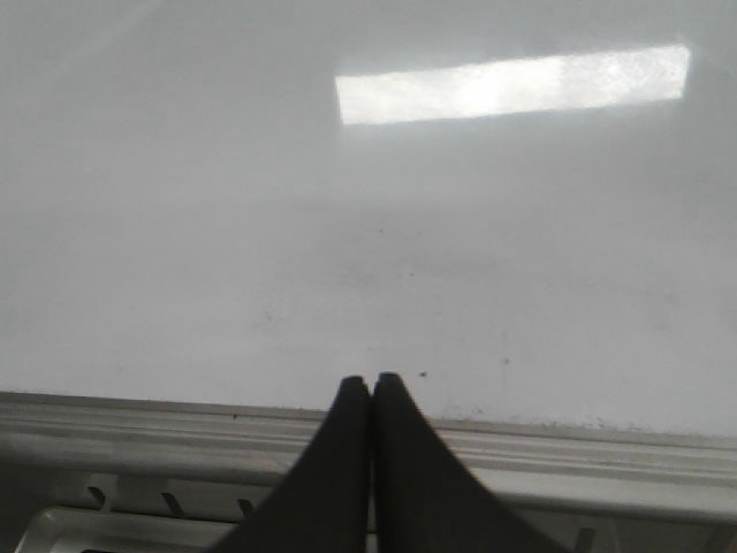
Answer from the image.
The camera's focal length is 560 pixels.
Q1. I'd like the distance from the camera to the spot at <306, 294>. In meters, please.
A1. 0.175 meters

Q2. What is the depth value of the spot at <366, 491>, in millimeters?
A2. 75 millimeters

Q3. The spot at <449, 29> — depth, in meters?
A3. 0.184 meters

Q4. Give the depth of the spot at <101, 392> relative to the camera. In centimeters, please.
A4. 17.2 centimeters

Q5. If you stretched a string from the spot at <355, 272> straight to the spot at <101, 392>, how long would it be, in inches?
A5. 3.3 inches

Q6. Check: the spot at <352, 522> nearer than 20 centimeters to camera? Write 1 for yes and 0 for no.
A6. 1

